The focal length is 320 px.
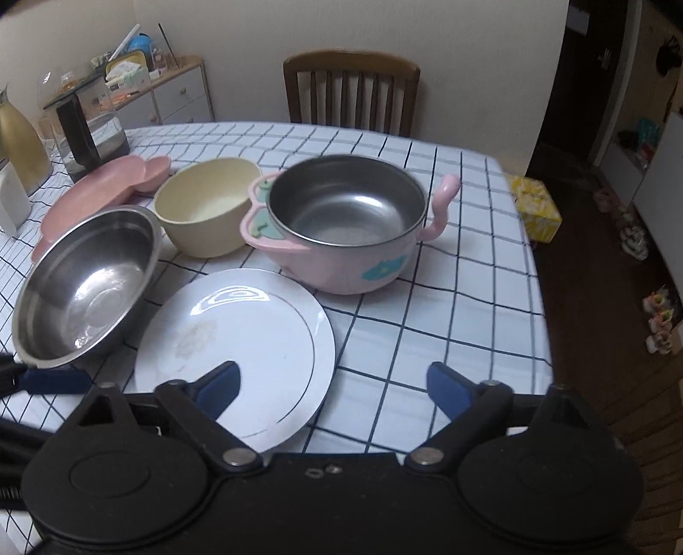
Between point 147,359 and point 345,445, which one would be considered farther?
point 147,359

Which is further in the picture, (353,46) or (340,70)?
(340,70)

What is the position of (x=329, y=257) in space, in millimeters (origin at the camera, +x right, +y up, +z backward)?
(-4, 22, -213)

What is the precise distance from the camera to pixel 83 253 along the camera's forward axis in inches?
10.80

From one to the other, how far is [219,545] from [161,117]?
4.078 feet

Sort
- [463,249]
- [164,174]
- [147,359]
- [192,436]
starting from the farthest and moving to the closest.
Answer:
[164,174] > [463,249] > [147,359] > [192,436]

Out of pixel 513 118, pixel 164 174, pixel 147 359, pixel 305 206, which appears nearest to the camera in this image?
pixel 147 359

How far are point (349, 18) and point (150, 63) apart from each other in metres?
0.79

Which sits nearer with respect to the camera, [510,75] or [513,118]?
[510,75]

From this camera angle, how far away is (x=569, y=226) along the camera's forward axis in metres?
1.48

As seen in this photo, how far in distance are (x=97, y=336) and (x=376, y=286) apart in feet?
0.71

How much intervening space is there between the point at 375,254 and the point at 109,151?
54.2 centimetres

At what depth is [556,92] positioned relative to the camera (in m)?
1.72

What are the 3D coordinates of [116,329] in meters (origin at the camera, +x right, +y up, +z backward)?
(-0.165, -0.029, -0.197)

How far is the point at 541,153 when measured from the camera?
2.03 m

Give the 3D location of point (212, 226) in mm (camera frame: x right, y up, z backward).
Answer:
(-106, 56, -256)

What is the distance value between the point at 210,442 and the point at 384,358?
0.610ft

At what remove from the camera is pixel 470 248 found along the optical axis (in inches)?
11.98

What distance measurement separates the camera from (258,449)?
19.1cm

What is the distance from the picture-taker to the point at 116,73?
27.42 inches

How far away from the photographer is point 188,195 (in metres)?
0.32

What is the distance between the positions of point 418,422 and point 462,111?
3.548 ft

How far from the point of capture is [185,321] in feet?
0.83
